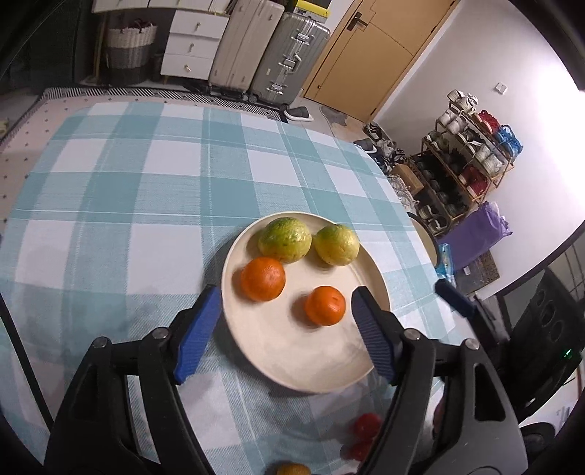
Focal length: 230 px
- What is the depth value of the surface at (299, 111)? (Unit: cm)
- About 180.2 centimeters
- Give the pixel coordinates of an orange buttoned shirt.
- No orange buttoned shirt in this image
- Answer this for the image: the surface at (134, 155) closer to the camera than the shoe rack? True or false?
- True
